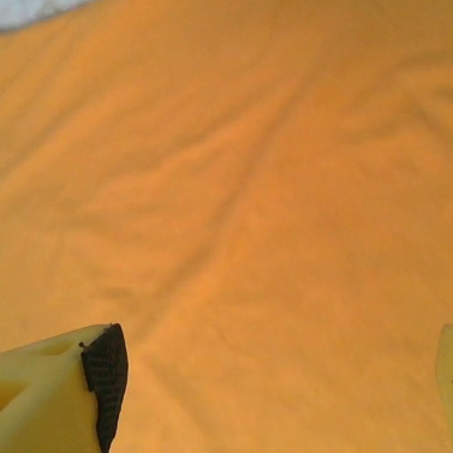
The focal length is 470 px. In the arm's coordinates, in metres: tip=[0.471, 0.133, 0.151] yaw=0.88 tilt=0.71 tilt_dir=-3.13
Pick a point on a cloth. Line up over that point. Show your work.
Cloth: at (351, 129)
Spot straight below the gripper: (426, 265)
Offset right in the image ≈ -0.034 m
Offset up in the image ≈ 0.065 m
Image right, in the arm's axes = (cos(yaw), sin(yaw)) = (cos(0.88), sin(0.88)) = (0.637, 0.771)
Image up, in the arm's axes = (-sin(yaw), cos(yaw)) = (-0.771, 0.637)
Move = offset right × image right + offset up × image up = -0.034 × (0.637, 0.771) + 0.065 × (-0.771, 0.637) = (-0.072, 0.015) m
Target = tip + move = (0.471, 0.133) + (-0.072, 0.015) = (0.399, 0.148) m
Distance to move = √((-0.072)² + 0.015²) = 0.074 m
Lined up before moving (within 0.02 m)? 0.074 ≥ 0.02, so no
